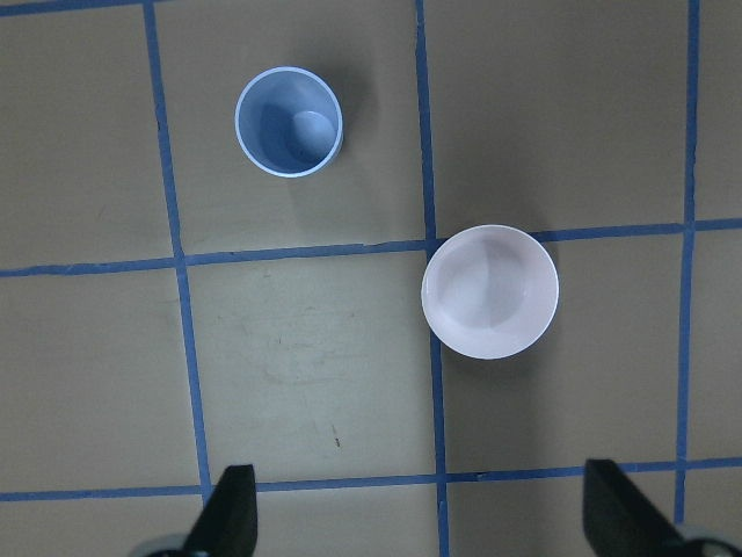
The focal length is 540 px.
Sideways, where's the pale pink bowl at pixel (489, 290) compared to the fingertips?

About 0.089 m right.

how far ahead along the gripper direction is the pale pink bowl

The pale pink bowl is 0.325 m ahead.

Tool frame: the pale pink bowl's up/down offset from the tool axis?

Shift 0.012 m up to line up.

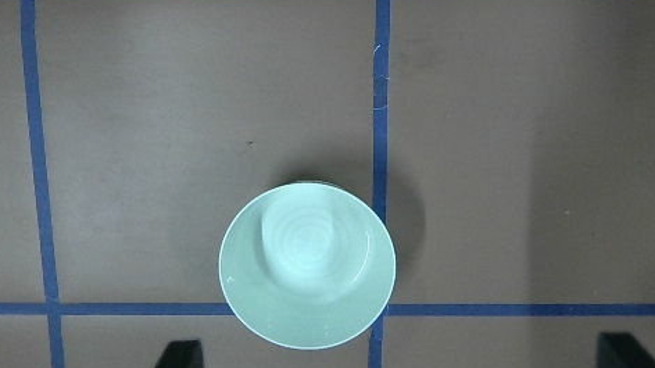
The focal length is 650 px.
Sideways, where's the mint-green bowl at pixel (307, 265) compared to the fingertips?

About 0.044 m left.

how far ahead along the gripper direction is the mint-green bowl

The mint-green bowl is 0.313 m ahead.

